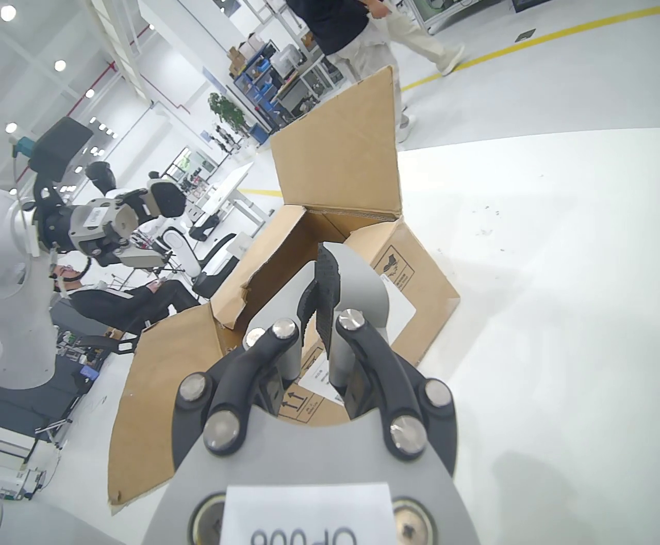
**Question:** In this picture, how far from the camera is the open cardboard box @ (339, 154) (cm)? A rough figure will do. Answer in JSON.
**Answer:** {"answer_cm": 27}

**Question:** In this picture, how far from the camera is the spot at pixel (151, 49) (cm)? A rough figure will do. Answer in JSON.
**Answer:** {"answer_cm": 545}

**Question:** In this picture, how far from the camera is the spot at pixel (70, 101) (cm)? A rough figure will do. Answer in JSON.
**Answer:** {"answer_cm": 532}

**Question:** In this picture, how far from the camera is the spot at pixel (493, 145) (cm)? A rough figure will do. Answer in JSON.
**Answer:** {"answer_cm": 41}

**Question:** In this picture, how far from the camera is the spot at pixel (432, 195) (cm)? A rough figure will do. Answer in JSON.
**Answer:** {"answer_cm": 45}

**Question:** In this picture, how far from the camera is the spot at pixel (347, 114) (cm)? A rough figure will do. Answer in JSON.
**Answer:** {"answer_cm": 24}

